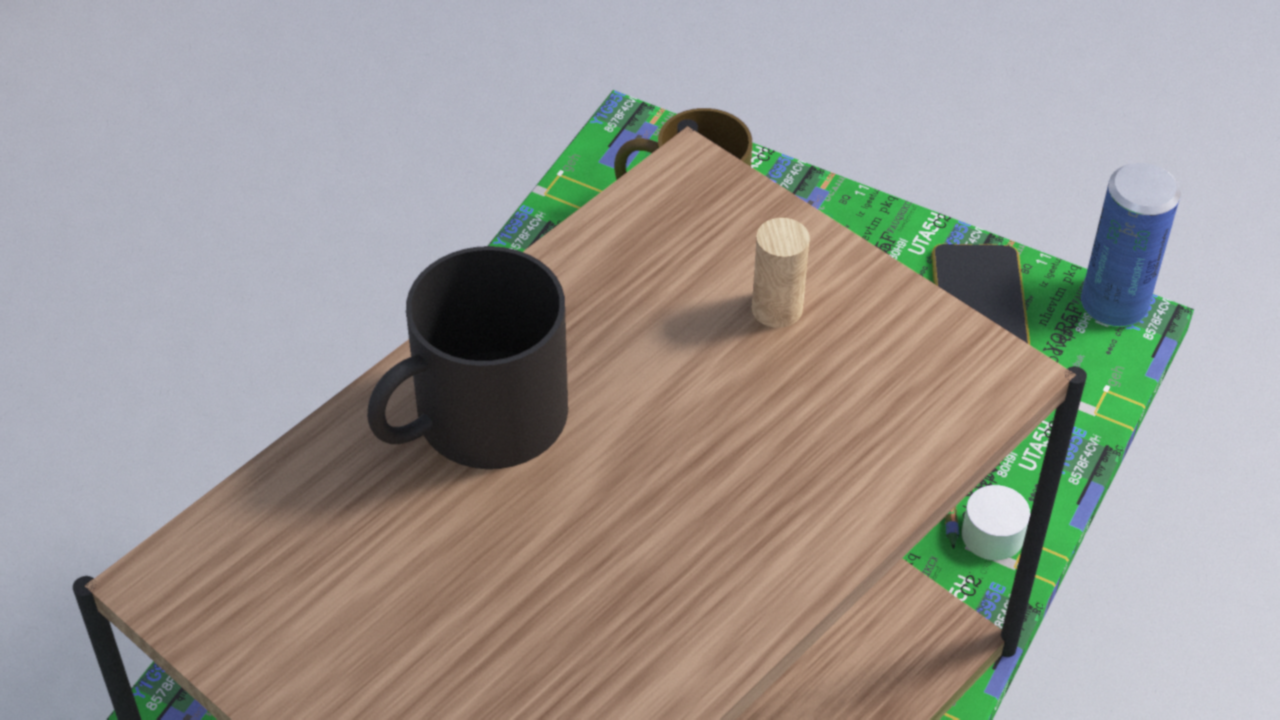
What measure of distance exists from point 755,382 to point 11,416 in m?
1.688

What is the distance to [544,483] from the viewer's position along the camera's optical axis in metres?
1.215

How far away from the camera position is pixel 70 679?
2.472m

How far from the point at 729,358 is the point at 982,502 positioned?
0.341 m

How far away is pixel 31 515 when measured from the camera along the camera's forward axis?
2.620 metres

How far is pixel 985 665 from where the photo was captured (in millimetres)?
1476

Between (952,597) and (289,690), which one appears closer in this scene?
(289,690)

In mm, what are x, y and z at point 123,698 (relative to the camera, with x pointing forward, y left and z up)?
(1247, 297, -195)

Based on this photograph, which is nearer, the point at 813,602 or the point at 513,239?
the point at 813,602

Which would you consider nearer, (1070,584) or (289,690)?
(289,690)

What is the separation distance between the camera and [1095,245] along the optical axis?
1647mm

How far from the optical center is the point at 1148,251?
1616 millimetres

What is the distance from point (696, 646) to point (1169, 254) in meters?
1.912

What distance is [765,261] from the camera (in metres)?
1.252

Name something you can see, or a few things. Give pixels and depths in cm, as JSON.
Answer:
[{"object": "mug", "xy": [482, 325], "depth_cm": 125.3}]

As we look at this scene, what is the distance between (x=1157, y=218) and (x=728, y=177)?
39.0cm

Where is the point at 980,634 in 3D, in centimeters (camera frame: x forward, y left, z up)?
(148.3, -23.3, -18.8)

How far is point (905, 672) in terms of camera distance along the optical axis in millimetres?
1463
